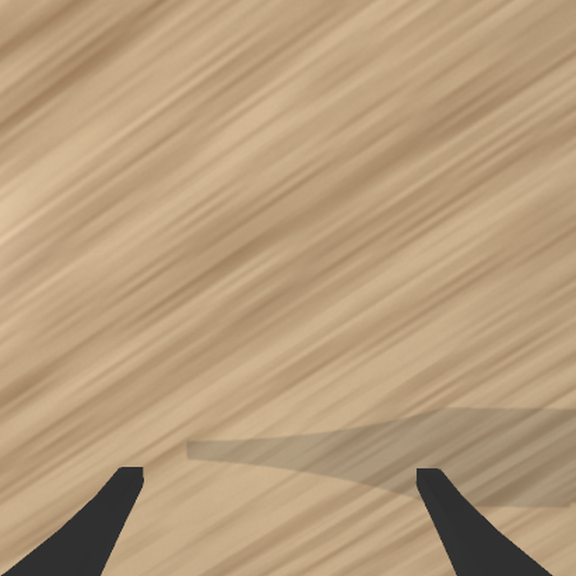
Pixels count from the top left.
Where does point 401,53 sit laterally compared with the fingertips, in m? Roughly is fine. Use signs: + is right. 0.03
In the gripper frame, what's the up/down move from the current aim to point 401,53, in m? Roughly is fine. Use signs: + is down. -0.09
